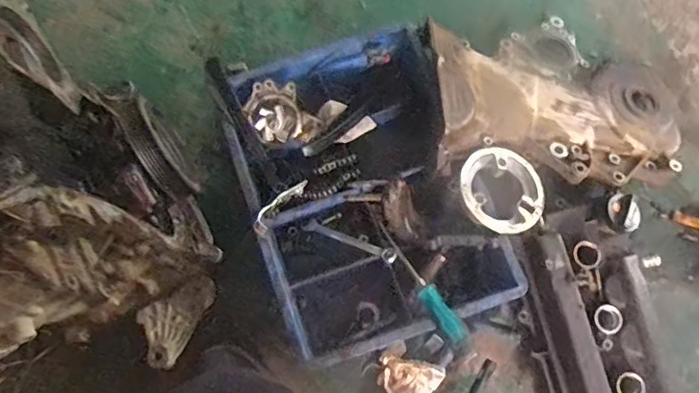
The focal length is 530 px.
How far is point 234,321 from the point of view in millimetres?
771

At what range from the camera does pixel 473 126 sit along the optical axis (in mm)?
739

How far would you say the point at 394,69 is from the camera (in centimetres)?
79.9

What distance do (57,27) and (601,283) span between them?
0.953 m

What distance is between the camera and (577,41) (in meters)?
0.881

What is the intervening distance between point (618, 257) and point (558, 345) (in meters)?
0.147

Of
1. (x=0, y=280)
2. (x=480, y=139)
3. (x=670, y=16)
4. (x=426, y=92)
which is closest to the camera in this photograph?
(x=0, y=280)

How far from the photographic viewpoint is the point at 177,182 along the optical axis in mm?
672

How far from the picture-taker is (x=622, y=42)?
871mm

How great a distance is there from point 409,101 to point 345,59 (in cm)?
11.8

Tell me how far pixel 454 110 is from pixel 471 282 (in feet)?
0.814

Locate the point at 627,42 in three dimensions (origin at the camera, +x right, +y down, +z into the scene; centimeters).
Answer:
(45.5, -25.2, 87.1)

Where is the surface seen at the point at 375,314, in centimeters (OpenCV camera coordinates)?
(3.8, 17.5, 78.7)

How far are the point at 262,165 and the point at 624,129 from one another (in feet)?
1.727

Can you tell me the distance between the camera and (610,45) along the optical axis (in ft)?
2.851

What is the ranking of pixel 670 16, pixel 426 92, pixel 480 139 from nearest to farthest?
pixel 480 139
pixel 426 92
pixel 670 16

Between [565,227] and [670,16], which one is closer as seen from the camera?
[565,227]

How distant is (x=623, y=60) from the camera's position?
854mm

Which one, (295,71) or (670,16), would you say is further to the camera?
(670,16)

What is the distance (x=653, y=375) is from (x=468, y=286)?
260 millimetres

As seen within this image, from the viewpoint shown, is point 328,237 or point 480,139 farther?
point 328,237

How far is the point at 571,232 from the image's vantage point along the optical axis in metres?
0.748

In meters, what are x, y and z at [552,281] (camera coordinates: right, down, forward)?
(0.267, 0.111, 0.701)
